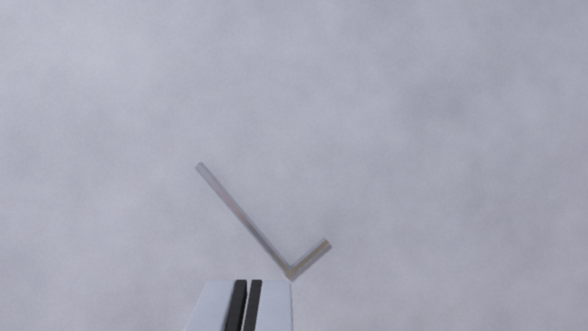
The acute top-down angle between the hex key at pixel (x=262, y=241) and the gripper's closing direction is 49 deg.
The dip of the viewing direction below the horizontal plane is 86 deg.
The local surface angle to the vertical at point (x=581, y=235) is 90 deg.
